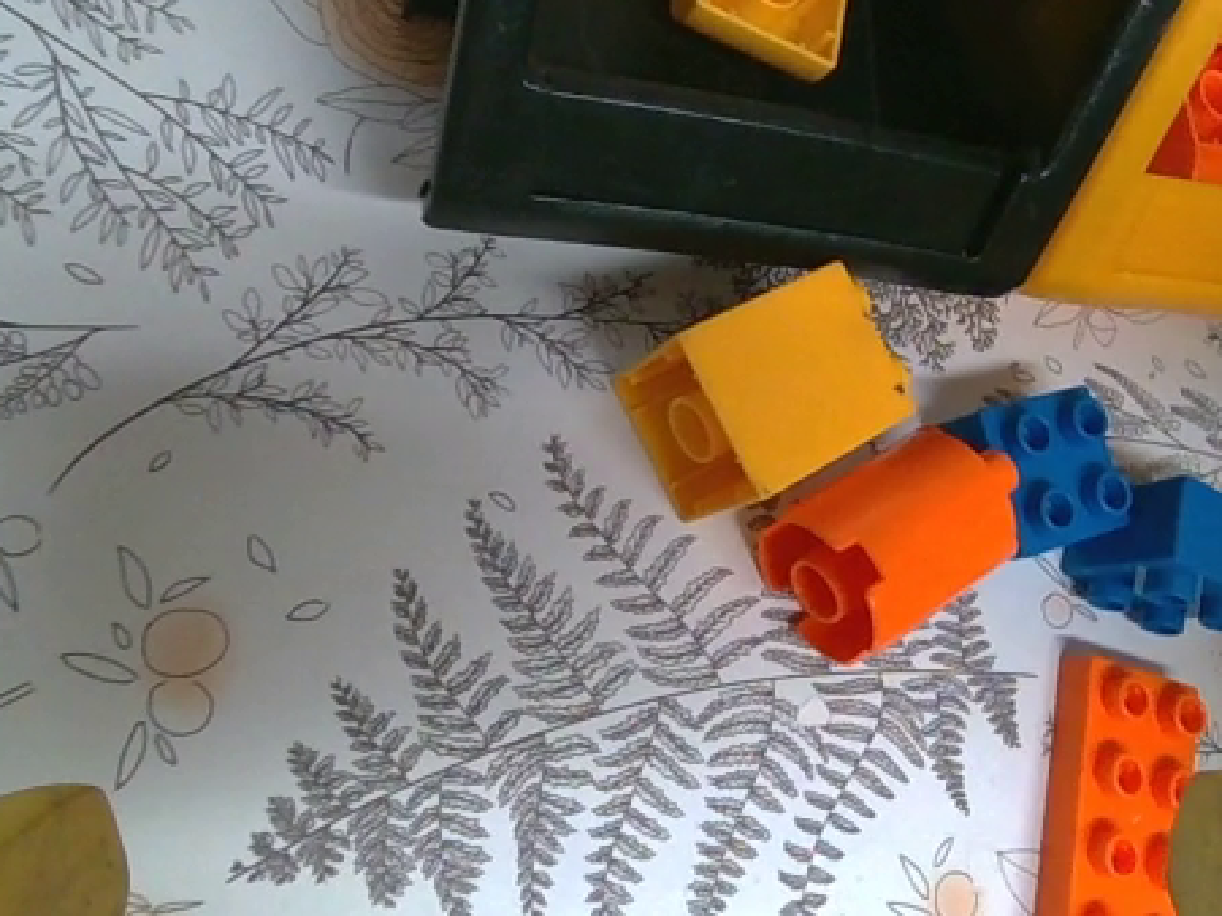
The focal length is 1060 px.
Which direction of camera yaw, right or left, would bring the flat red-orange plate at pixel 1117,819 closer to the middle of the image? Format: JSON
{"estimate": "right"}
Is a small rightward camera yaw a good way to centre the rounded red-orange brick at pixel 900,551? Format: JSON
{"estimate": "yes"}
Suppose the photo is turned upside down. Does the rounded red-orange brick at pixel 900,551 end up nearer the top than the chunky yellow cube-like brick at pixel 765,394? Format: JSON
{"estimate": "yes"}
